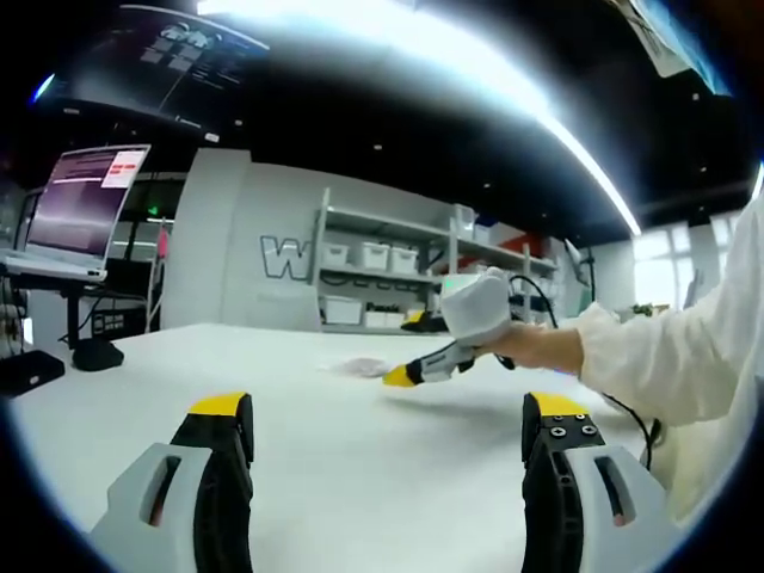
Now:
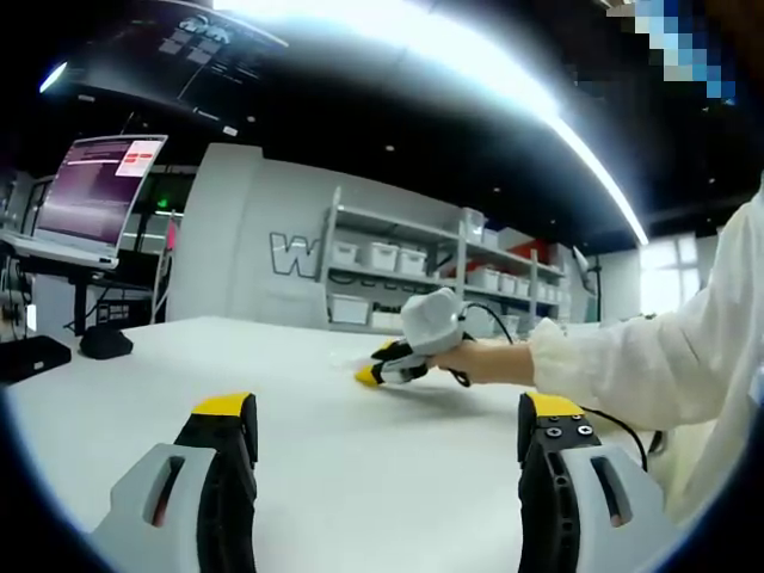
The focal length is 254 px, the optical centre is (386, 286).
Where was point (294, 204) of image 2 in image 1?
[284, 207]
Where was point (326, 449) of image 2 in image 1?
[308, 456]
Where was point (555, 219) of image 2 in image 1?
[546, 212]
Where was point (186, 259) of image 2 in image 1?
[179, 266]
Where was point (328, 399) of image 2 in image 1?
[315, 404]
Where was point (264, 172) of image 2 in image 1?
[253, 175]
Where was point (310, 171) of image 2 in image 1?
[299, 173]
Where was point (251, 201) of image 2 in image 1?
[241, 205]
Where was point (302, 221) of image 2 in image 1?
[292, 223]
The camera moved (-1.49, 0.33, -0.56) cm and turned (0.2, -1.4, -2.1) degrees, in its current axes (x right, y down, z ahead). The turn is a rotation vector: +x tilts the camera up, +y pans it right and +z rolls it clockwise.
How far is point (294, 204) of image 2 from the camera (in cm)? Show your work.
Same point in image 1: (284, 207)
Lens distortion: too large to triangulate
Estimated depth ≈ 288.0 cm
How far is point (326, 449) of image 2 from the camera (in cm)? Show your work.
Same point in image 1: (308, 456)
Lens distortion: too large to triangulate
Estimated depth ≈ 16.7 cm
